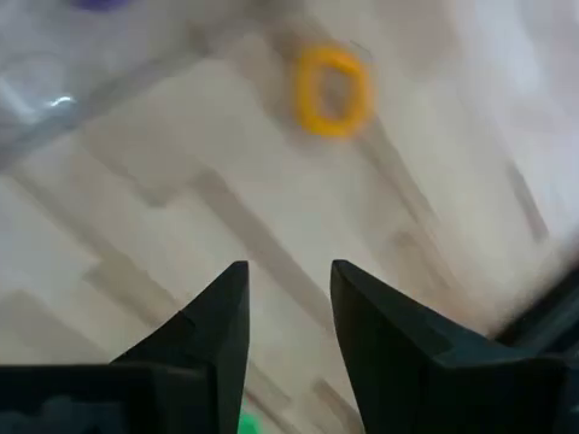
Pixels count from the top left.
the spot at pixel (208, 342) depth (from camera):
0.06 meters
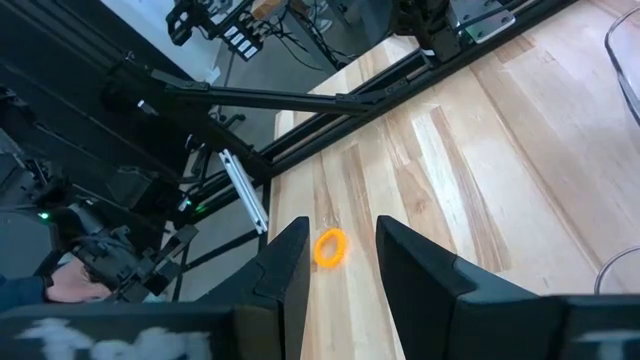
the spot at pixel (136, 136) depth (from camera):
2.73 meters
